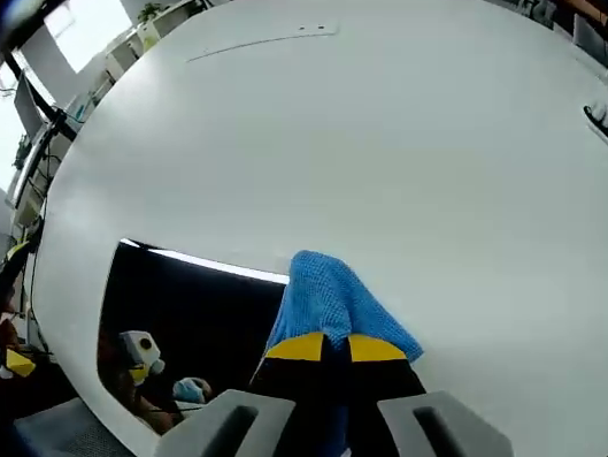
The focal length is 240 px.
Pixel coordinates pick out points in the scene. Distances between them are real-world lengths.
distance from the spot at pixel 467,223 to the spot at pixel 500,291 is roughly 55 millimeters
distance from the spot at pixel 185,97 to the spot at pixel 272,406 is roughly 359 millimeters
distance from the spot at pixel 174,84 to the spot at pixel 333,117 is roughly 302 millimeters
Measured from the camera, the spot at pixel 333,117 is 200 millimeters away.
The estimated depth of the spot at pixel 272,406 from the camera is 54 millimeters.
